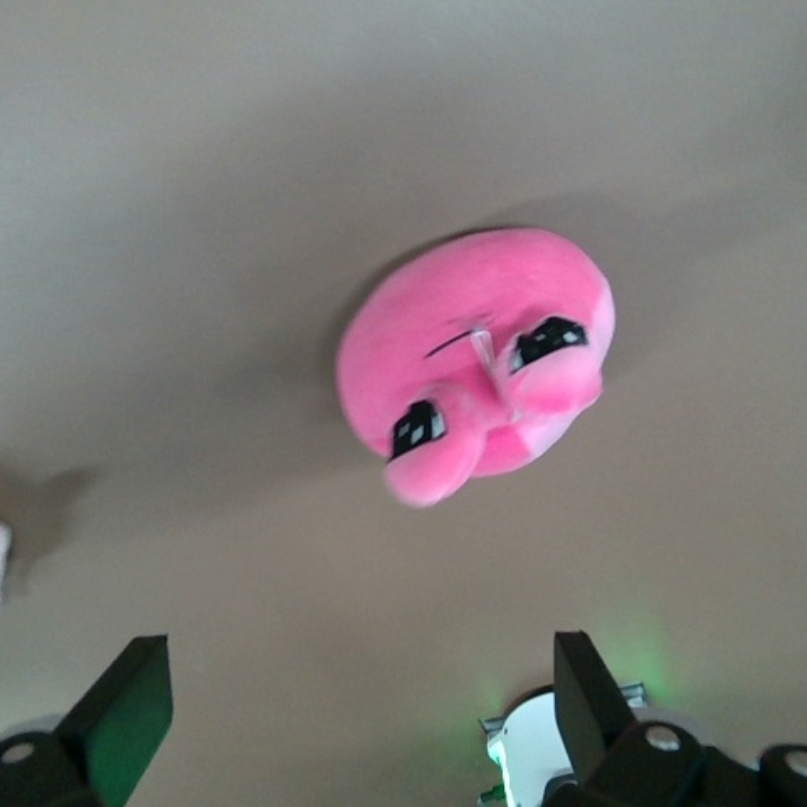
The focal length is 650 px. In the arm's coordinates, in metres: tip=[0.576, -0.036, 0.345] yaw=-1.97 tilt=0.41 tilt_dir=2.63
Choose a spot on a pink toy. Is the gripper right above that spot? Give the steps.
Pink toy: at (471, 360)
Spot straight below the gripper: (405, 276)
Error right in the image ≈ 0.039 m
Error up in the image ≈ -0.024 m
Image right, in the arm's axes = (cos(yaw), sin(yaw)) = (cos(-1.97), sin(-1.97)) = (-0.389, -0.921)
Image up, in the arm's axes = (-sin(yaw), cos(yaw)) = (0.921, -0.389)
Move = error right × image right + error up × image up = 0.039 × (-0.389, -0.921) + (-0.024) × (0.921, -0.389) = (-0.037, -0.027) m
Goal = tip + move = (0.576, -0.036) + (-0.037, -0.027) = (0.539, -0.063) m
Length of the move = √((-0.037)² + (-0.027)²) = 0.046 m
Lined up (within 0.02 m)? 0.046 ≥ 0.02, so no
